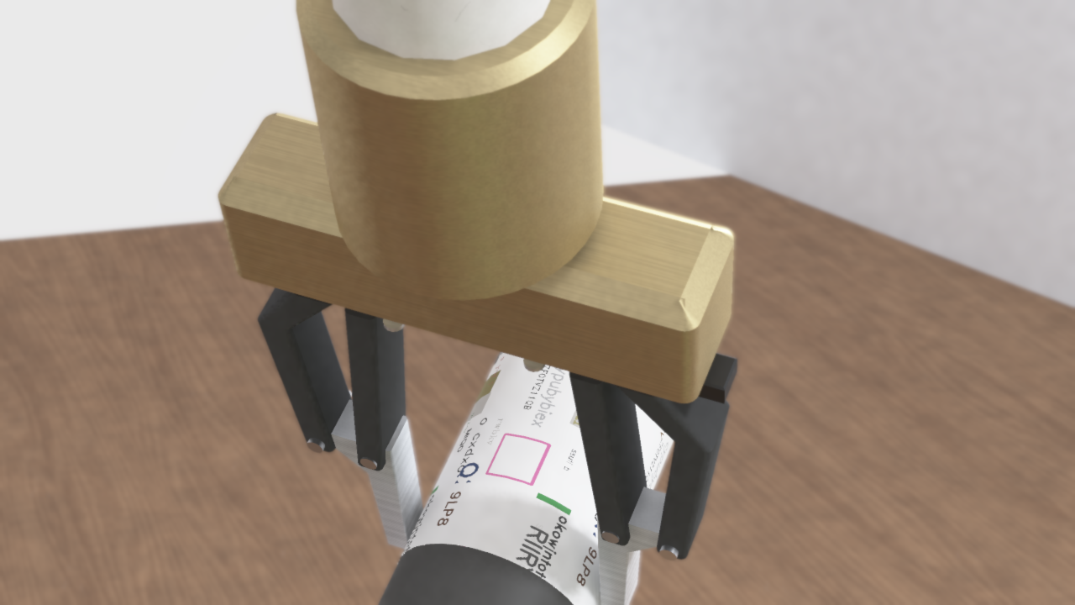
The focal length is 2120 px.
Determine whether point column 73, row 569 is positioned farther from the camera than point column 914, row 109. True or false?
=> false
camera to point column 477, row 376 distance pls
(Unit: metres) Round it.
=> about 3.6 metres
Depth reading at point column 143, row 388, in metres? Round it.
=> about 3.5 metres
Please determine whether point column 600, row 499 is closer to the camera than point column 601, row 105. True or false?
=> true
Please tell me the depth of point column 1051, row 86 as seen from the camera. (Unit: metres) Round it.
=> about 3.9 metres
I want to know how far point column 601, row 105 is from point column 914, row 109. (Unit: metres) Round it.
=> about 1.0 metres
